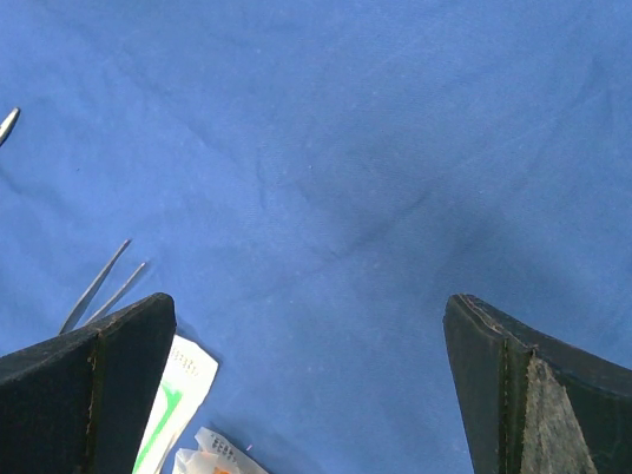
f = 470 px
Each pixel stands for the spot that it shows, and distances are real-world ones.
The segment joining the spot at x=90, y=274 and the spot at x=417, y=239 has a length of 8.4 inches.
Between the spot at x=601, y=381 and the spot at x=153, y=445, the one that comes first in depth is the spot at x=601, y=381.
Of the pair the spot at x=417, y=239 and the spot at x=145, y=183, the one farther out is the spot at x=145, y=183.
